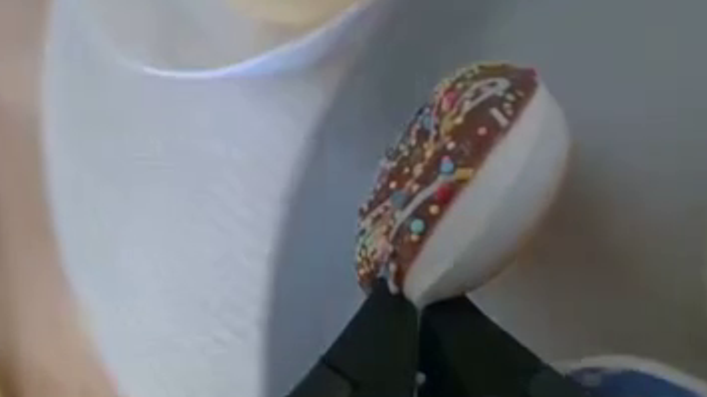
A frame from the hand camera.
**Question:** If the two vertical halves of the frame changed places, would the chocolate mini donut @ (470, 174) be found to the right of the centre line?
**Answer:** no

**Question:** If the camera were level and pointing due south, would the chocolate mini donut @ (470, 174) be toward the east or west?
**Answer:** west

